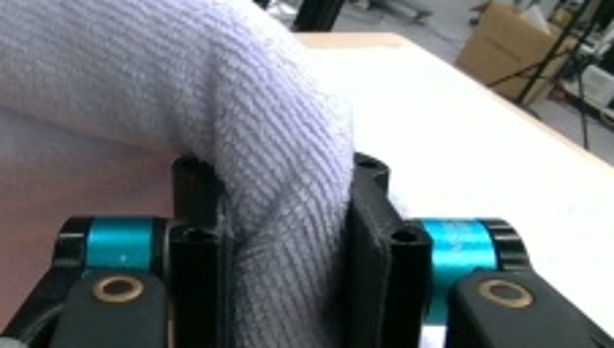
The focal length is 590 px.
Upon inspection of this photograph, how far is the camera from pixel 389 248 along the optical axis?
0.074m

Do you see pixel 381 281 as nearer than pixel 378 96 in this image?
Yes

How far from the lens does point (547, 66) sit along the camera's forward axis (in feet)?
9.842

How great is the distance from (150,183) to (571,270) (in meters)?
0.445

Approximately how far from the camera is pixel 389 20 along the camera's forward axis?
3499 millimetres

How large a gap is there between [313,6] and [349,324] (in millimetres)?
1609

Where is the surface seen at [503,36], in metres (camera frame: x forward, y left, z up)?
(3.146, -0.976, 0.694)

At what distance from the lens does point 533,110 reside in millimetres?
3146

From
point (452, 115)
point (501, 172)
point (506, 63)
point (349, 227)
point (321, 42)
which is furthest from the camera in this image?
point (506, 63)

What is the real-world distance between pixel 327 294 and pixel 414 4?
13.220 feet

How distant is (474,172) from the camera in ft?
1.821

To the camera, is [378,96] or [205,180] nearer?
[205,180]

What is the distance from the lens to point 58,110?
0.083 meters

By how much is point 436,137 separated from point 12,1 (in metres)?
0.535

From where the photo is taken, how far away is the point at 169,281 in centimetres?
7.5

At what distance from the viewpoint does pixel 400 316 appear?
77 millimetres

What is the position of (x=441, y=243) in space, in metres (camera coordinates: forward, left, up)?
(0.082, -0.017, -0.009)

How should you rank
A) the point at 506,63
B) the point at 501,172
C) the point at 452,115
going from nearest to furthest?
the point at 501,172, the point at 452,115, the point at 506,63

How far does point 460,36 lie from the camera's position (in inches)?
147.79

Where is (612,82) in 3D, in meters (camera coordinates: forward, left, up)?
(3.389, -1.599, 0.484)

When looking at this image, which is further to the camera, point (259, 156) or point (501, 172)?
point (501, 172)
